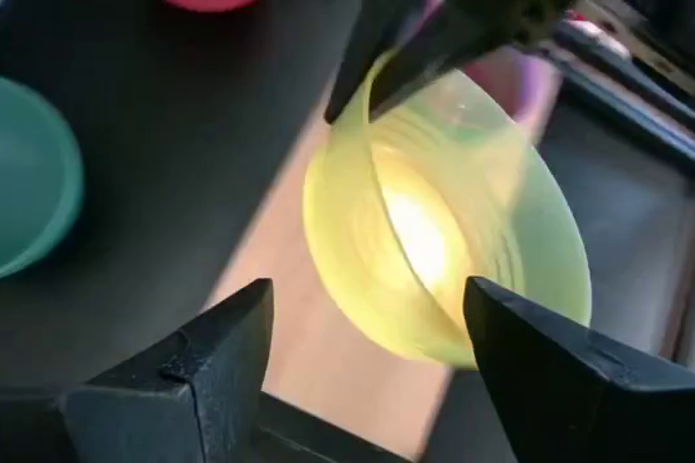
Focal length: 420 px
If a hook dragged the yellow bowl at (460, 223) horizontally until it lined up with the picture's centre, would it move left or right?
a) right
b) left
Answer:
b
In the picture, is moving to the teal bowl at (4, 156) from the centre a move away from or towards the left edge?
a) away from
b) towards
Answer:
b
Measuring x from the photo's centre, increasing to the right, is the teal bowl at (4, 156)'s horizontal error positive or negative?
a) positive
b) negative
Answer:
b
